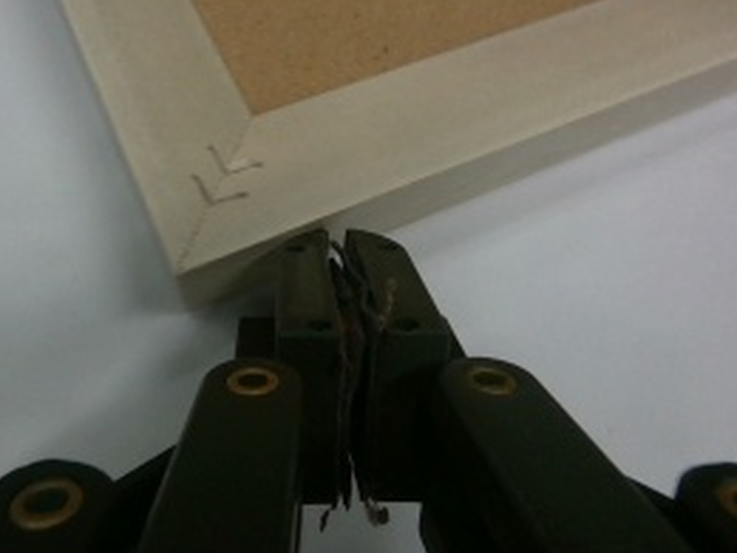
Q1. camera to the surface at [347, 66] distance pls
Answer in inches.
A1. 6.6 inches

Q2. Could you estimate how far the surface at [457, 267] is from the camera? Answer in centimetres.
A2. 15.1 centimetres

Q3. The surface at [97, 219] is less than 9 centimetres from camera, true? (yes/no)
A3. no

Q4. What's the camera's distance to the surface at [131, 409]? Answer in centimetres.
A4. 12.4 centimetres

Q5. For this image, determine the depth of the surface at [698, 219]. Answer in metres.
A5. 0.173 metres

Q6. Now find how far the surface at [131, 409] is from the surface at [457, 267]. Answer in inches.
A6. 3.2 inches

